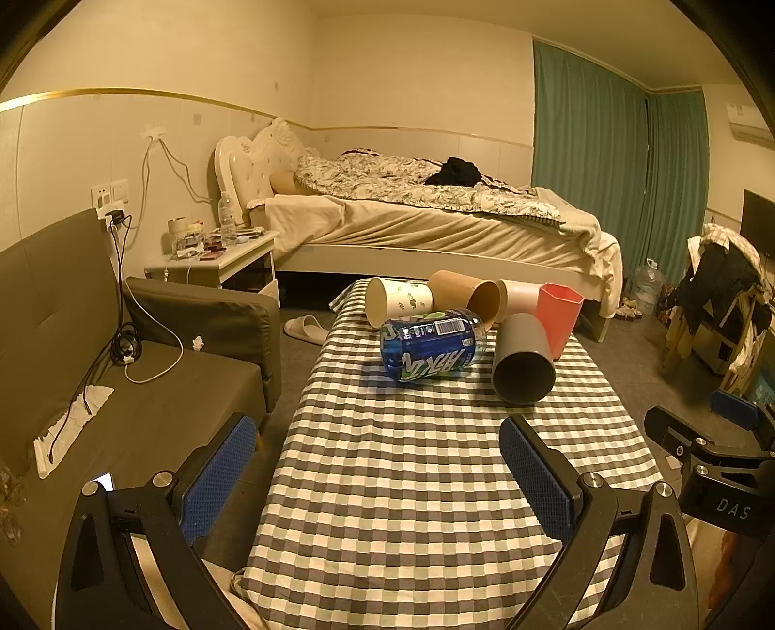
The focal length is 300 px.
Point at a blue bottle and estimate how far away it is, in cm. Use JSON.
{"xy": [418, 346], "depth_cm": 29.4}
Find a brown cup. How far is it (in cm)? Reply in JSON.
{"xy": [453, 290], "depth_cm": 39.6}
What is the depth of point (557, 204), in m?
1.635
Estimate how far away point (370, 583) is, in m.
0.145
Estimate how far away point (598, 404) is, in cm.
28.9
